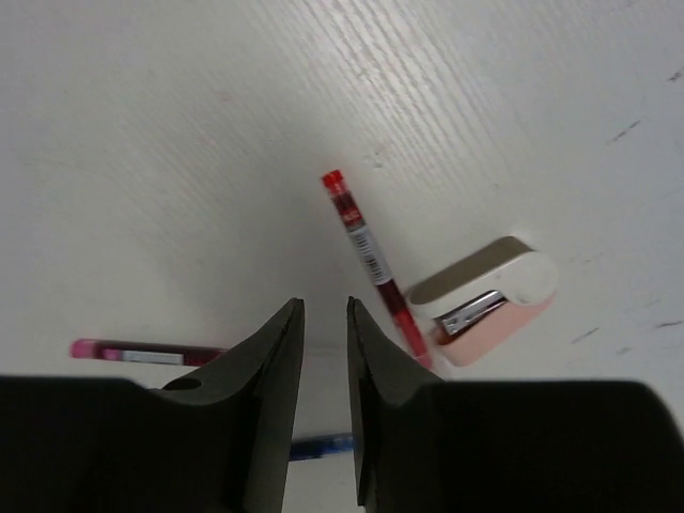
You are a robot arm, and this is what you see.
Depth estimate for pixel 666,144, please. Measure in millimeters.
191 millimeters
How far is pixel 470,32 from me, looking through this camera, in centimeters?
17.7 centimeters
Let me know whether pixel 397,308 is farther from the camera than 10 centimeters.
Yes
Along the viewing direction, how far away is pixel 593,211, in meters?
0.200 meters
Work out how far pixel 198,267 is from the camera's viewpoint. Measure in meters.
0.209 meters
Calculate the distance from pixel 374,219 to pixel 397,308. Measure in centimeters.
4.5 centimeters
